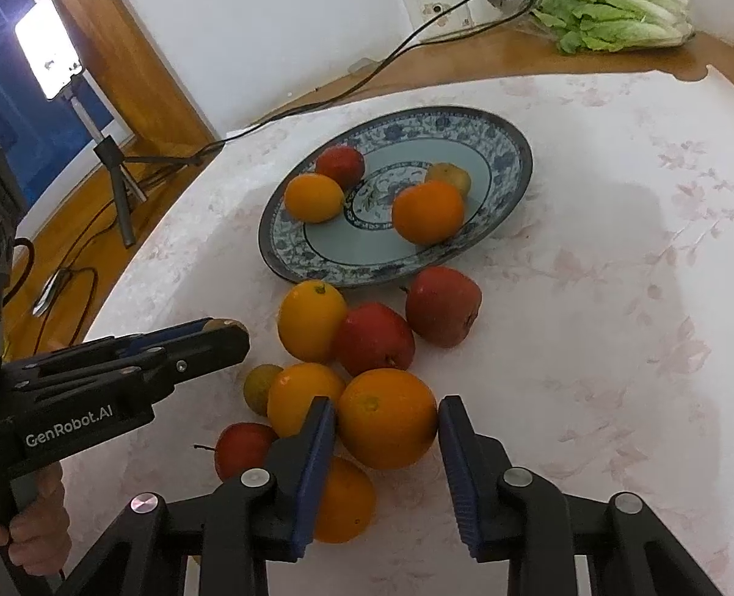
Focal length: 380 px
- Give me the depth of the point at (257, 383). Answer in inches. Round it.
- Approximately 6 inches.
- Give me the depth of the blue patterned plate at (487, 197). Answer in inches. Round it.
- Approximately 8 inches.
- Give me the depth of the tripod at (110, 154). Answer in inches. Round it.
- Approximately 16 inches.
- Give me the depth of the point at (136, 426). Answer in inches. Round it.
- Approximately 4 inches.
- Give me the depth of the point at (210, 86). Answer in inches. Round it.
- Approximately 18 inches.
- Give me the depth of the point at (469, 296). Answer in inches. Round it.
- Approximately 6 inches.
